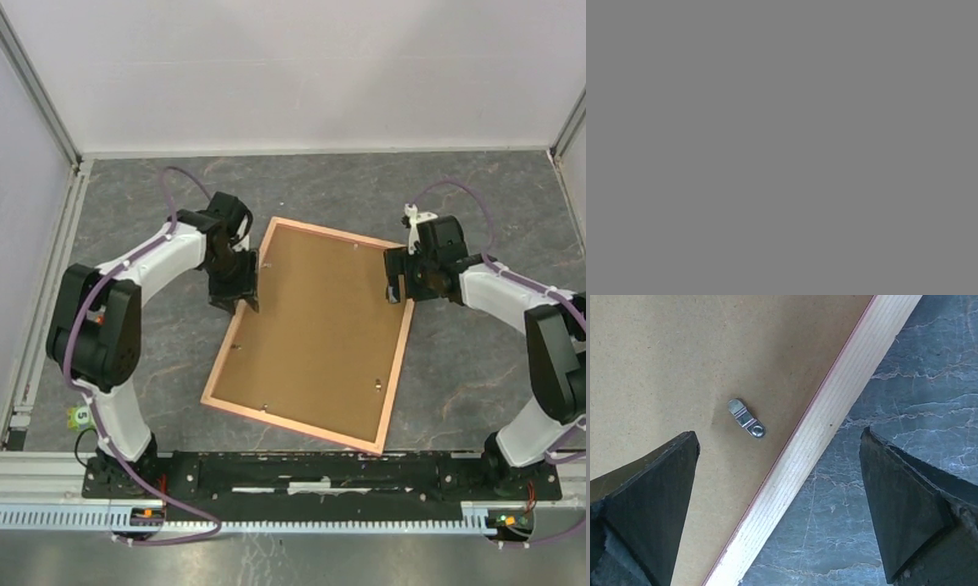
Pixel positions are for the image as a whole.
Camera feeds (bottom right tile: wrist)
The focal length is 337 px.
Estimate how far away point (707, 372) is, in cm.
16.3
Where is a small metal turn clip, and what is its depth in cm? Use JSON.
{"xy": [747, 418], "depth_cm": 16.7}
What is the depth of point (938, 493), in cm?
7.9
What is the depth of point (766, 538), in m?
0.187
